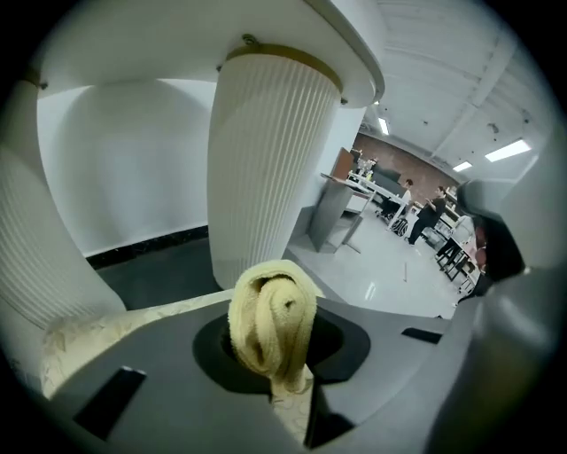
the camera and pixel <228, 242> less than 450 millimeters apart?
Yes
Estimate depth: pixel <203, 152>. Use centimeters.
45.9 centimeters
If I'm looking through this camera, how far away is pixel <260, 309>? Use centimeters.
7.0 centimeters
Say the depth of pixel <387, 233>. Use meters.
2.367 meters
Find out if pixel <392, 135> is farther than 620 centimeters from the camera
No
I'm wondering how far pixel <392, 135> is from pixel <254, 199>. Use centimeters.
567.7 centimeters
